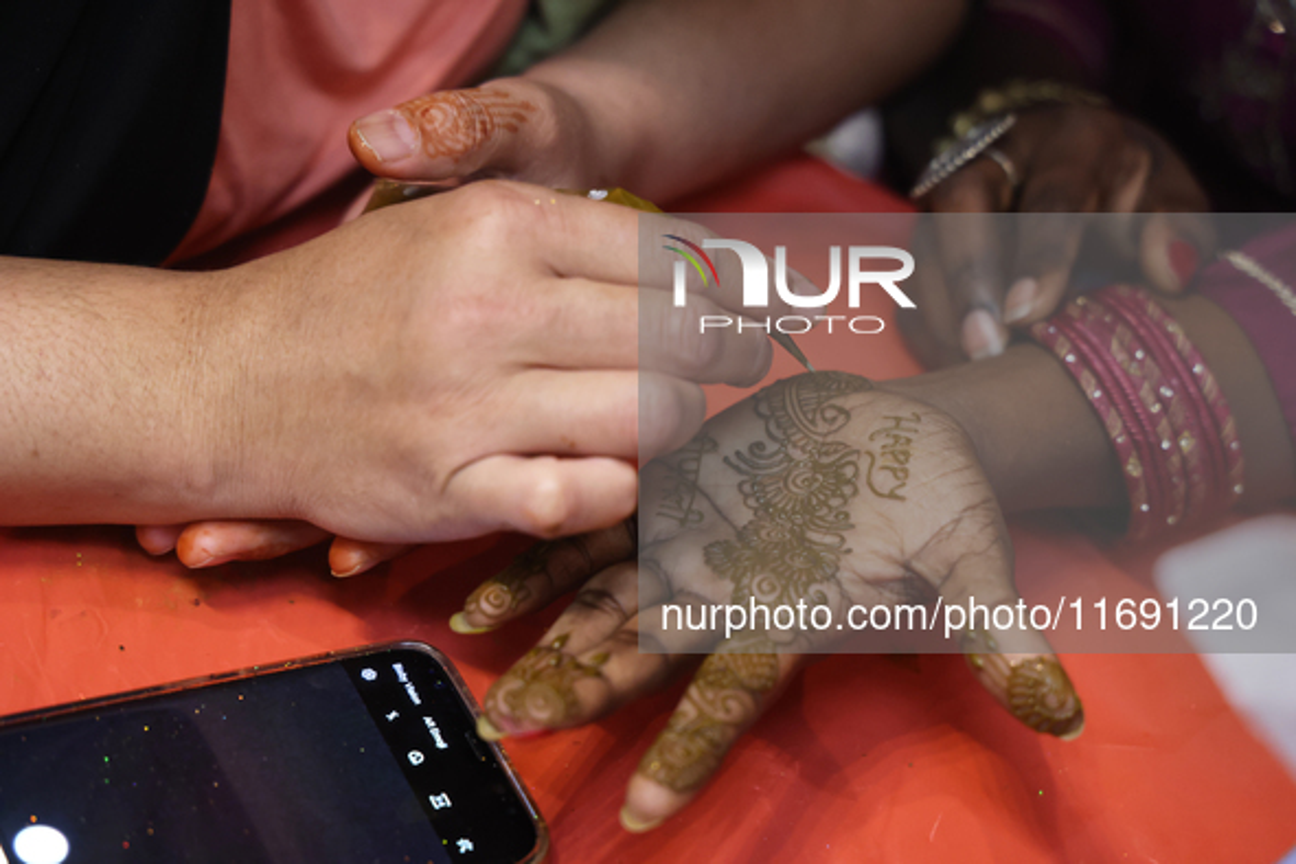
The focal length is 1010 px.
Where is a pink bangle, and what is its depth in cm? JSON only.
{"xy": [1180, 408], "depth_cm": 25.3}
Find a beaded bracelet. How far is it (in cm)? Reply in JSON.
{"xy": [1152, 406], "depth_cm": 25.2}
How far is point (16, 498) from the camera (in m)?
0.210
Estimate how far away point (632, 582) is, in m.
0.218
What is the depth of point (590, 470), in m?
0.192
